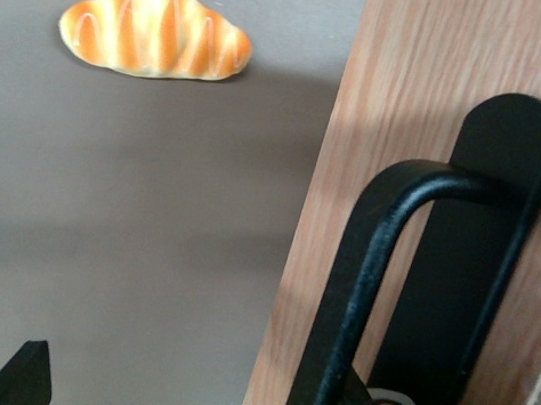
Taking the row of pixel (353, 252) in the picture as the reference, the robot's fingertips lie below it.
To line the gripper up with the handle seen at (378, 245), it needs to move 5.1 cm to the right.
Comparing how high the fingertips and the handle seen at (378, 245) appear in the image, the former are lower.
